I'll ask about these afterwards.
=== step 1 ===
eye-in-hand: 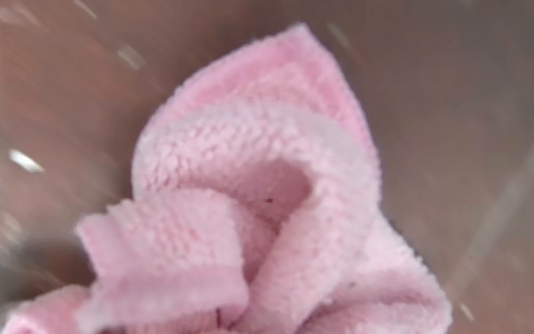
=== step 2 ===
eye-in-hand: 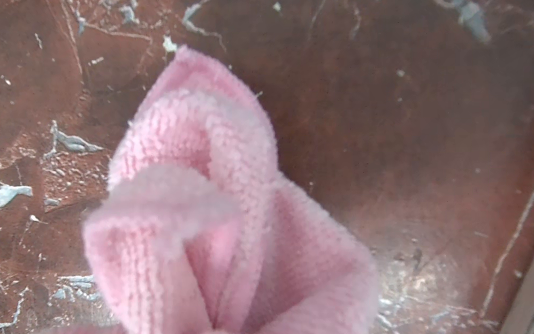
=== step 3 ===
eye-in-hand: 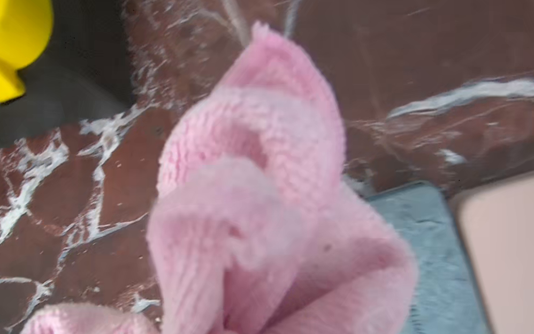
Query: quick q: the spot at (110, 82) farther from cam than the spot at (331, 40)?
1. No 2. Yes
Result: 1
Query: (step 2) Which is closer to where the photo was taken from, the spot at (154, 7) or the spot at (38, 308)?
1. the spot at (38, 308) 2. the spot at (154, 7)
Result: 2
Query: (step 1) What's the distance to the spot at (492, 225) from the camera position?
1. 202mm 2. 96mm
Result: 2
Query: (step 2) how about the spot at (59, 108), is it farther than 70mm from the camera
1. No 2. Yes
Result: 2
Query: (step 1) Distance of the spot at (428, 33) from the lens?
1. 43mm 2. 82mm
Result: 2
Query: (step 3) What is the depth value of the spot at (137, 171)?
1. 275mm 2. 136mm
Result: 1
